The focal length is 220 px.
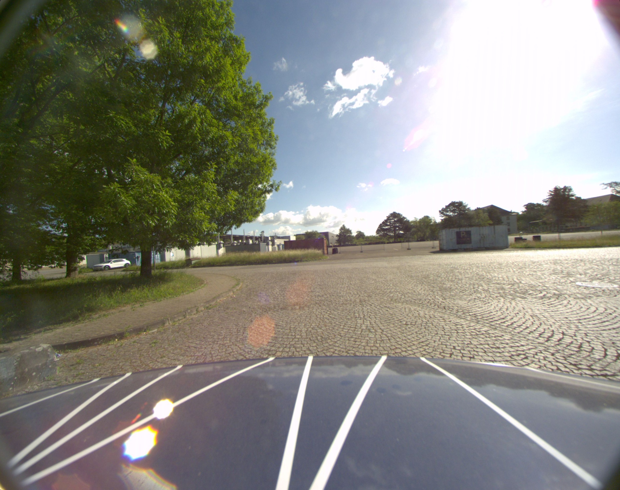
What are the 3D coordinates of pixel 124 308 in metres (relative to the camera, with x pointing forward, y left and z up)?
(6.12, 5.24, -1.71)

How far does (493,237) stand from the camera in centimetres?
2390

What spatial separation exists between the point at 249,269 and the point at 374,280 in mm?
12264

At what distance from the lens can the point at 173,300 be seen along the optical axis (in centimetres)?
741

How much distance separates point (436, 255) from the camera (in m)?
21.6

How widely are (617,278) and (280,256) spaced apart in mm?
23250

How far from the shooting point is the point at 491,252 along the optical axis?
848 inches

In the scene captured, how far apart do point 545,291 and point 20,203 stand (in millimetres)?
16592

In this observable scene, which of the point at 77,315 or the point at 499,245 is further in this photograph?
the point at 499,245

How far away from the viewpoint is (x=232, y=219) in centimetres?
1030

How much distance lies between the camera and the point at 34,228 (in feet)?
38.2

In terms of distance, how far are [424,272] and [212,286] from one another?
34.5 ft

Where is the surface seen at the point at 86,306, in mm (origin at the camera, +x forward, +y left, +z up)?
(5867, 6049, -1586)

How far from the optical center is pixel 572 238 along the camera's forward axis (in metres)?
24.5

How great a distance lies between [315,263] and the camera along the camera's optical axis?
70.9 feet

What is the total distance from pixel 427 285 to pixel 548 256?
13419 millimetres

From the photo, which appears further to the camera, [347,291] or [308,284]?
[308,284]

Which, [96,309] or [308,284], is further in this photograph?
[308,284]

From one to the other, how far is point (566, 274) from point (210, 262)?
29613 millimetres

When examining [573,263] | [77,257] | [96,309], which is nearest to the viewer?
[96,309]

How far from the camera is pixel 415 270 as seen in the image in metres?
12.1

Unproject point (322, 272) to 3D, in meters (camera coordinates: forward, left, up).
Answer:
(13.84, -0.69, -1.60)

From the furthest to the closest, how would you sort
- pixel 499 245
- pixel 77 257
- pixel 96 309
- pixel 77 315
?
pixel 499 245, pixel 77 257, pixel 96 309, pixel 77 315
